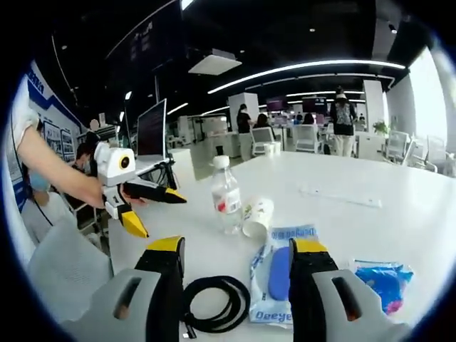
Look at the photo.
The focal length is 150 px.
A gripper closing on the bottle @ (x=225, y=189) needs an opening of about 5.6 centimetres.
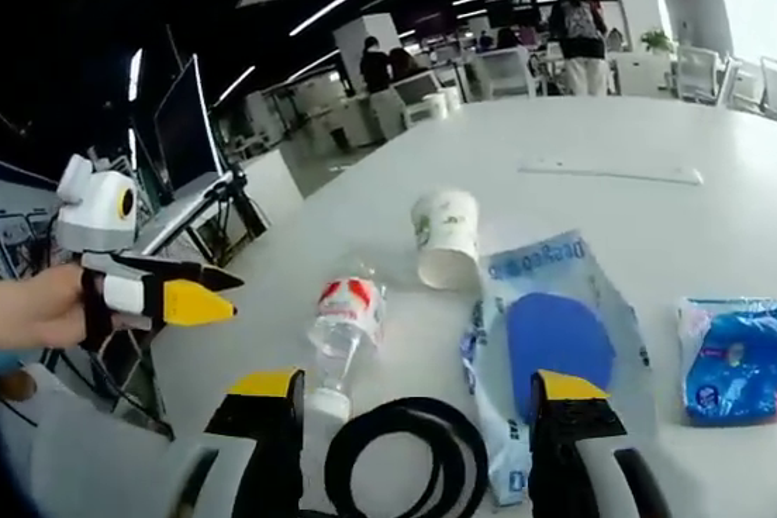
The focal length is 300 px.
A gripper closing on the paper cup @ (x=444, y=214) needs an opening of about 5.3 centimetres.
